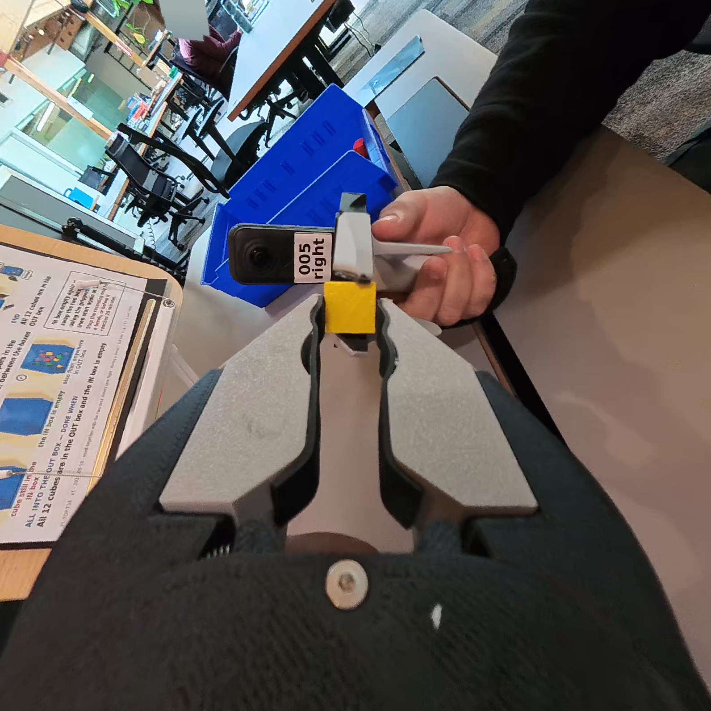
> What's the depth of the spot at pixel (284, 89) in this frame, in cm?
Approx. 332.5 cm.
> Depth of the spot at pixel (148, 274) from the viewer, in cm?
Approx. 43.3 cm.
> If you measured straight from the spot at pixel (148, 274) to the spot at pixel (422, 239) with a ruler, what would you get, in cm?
Approx. 35.3 cm.
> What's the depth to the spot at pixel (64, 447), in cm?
Approx. 29.9 cm.
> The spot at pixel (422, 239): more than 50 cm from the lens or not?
No.
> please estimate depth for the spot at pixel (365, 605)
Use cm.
Approx. 5.0 cm.
